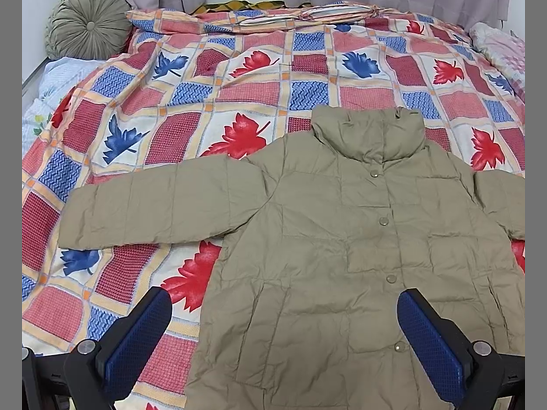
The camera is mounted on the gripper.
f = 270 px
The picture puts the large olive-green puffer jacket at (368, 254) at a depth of 0.39 m.
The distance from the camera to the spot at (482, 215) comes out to 0.39 m.
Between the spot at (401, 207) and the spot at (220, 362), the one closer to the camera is the spot at (220, 362).
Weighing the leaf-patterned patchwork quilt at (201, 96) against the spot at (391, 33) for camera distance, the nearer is the leaf-patterned patchwork quilt at (201, 96).
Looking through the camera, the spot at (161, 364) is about 0.34 m away.
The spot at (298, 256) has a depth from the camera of 0.40 m.
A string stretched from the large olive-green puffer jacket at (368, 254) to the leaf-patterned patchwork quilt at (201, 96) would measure 0.53 m.
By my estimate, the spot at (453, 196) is 0.43 m from the camera.
